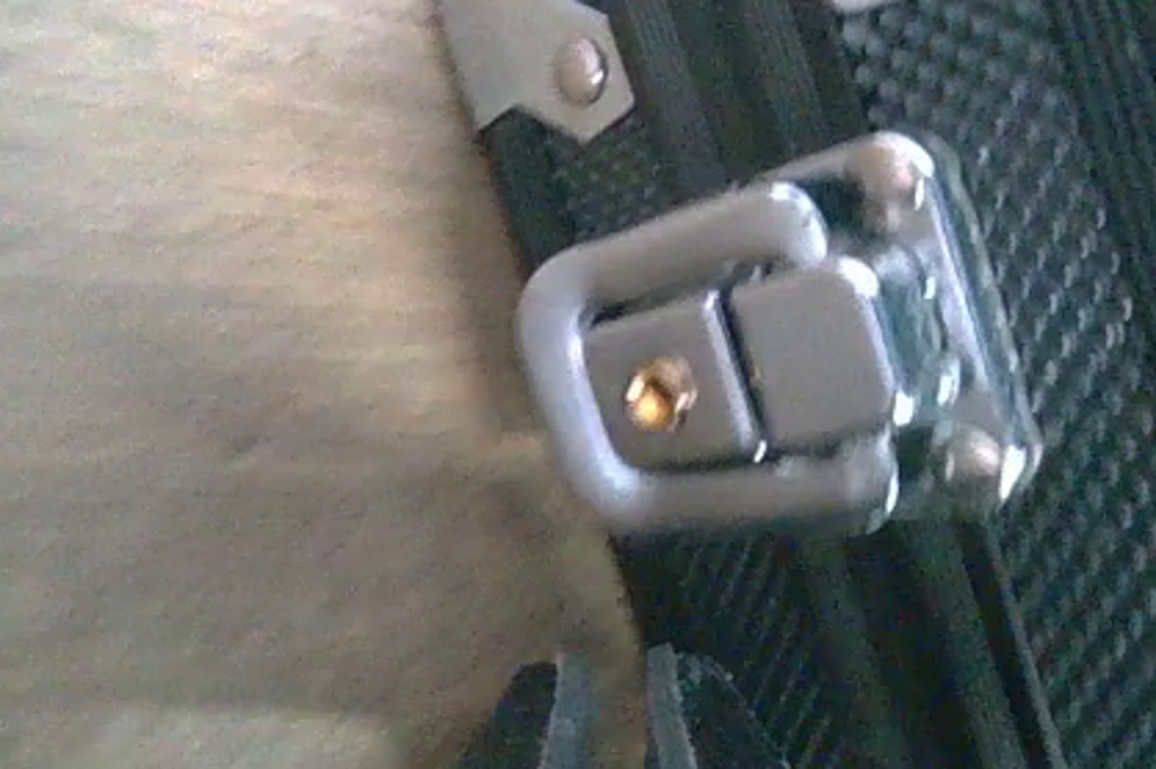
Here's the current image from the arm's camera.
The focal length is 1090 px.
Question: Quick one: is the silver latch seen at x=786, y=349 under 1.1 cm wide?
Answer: nope

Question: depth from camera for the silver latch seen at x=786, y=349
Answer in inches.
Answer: Maybe 3.1 in.

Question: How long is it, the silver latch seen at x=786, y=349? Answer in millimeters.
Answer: I make the silver latch seen at x=786, y=349 about 36 mm.

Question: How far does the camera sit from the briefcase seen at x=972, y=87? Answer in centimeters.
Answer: Estimated at 7.9 cm.

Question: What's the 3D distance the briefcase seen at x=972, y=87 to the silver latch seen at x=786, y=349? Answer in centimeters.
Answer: The distance is about 2.3 cm.

